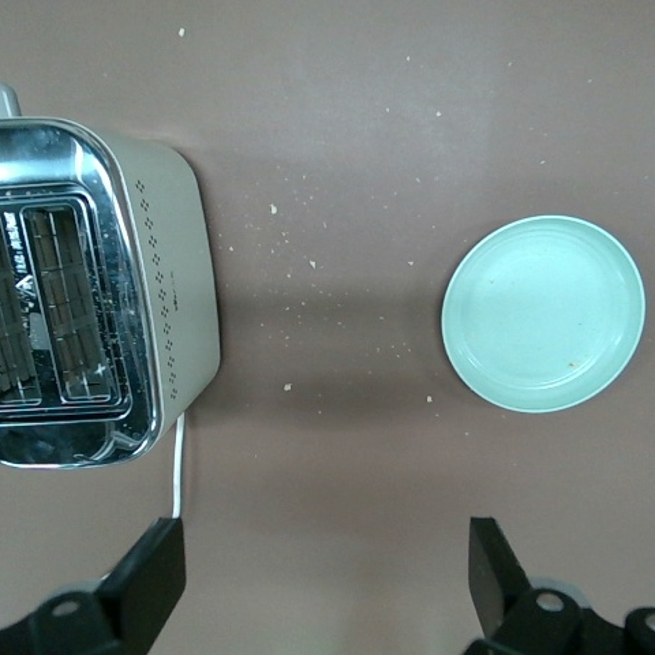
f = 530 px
Which would be closer to the fingertips, the toaster or the plate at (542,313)?
Answer:
The toaster.
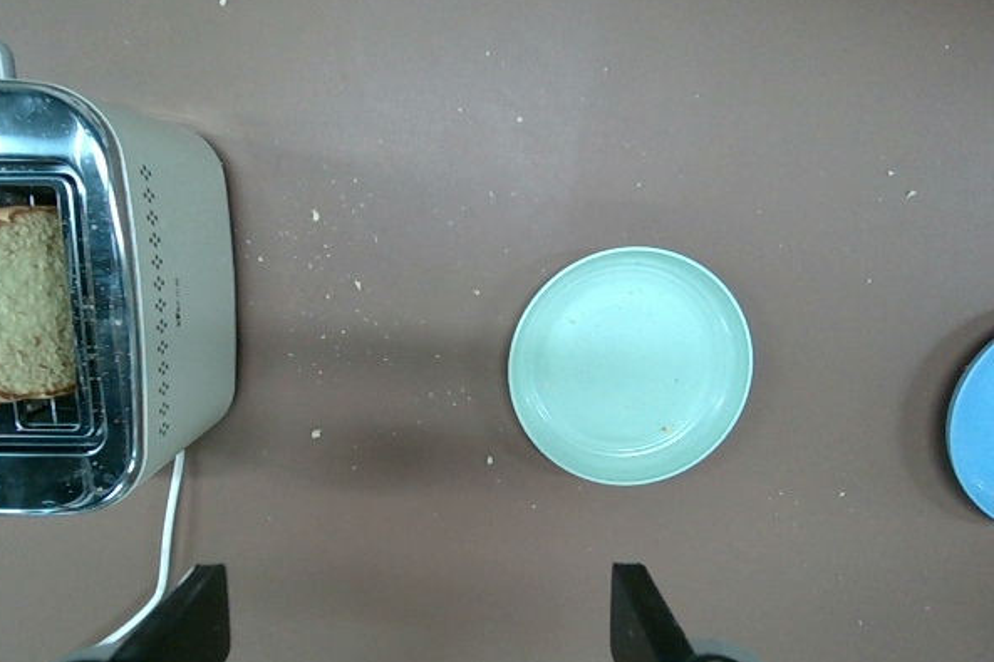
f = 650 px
Which would be closer to the fingertips, the toaster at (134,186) or the pale mint-green round plate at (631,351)?
Answer:
The toaster.
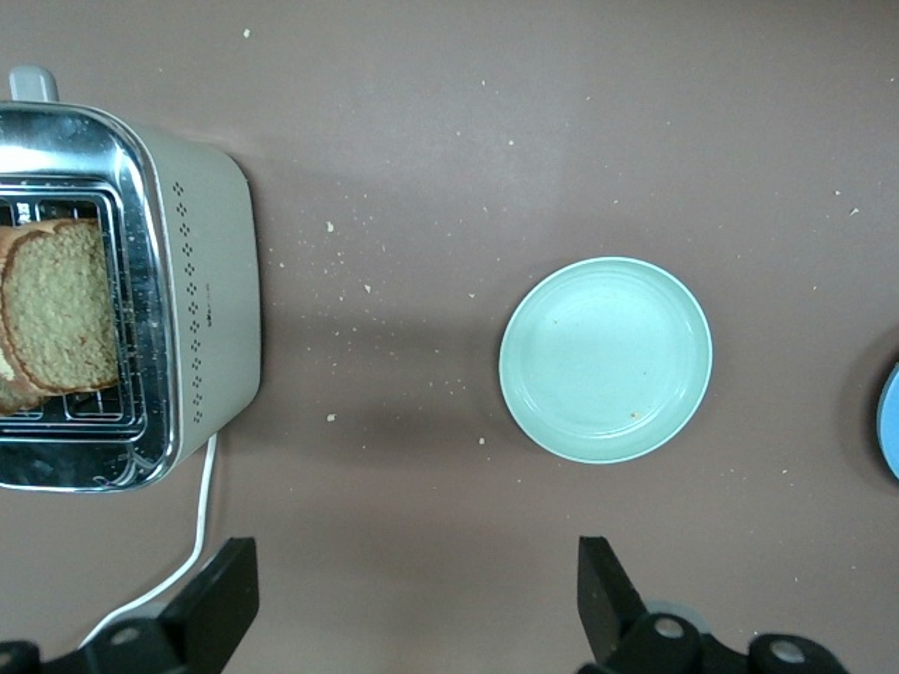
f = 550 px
Which would be closer to the fingertips, the pale mint-green round plate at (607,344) or the slice at (58,329)?
Answer:
The slice.
